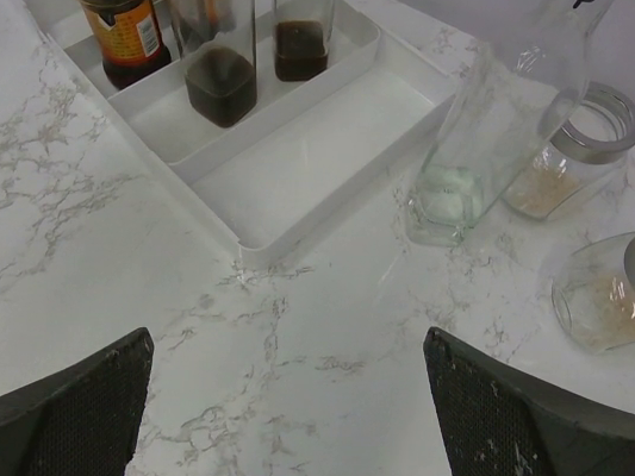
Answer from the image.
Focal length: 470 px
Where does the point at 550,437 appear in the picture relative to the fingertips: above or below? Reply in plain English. In the picture, the point at 550,437 is below the fingertips.
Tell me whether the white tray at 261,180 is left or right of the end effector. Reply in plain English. In this image, the white tray at 261,180 sits on the gripper's left.
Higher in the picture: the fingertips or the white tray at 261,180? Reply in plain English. In the picture, the white tray at 261,180 appears higher than the fingertips.
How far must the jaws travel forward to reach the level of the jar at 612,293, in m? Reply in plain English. Along the gripper's pointing direction, the jar at 612,293 lies ahead of the fingertips by 0.123 meters.
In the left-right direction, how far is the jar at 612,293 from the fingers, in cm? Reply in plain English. To line the gripper up with the jar at 612,293, it needs to move 23.3 centimeters right.
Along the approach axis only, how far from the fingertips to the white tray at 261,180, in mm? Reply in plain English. Looking down the gripper's axis, the fingertips are behind the white tray at 261,180 by 271 millimeters.
